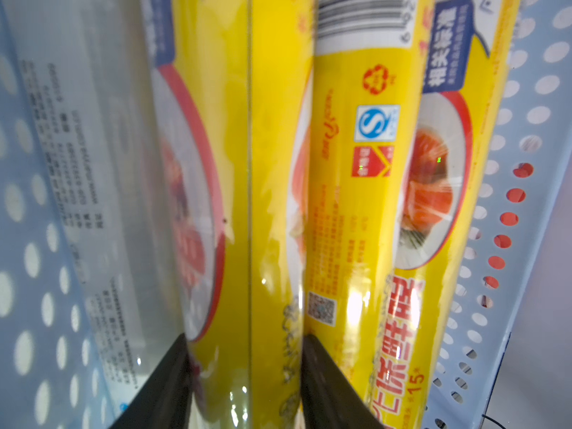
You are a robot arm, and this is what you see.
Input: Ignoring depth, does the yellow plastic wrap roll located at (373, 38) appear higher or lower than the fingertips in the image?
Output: Higher.
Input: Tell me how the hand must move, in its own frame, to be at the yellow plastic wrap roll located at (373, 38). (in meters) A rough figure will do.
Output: 0.03 m to the right, 0.10 m up and 0.02 m forward.
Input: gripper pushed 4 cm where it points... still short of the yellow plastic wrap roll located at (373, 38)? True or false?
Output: False.
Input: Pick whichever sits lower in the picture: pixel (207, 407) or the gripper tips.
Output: Pixel (207, 407).
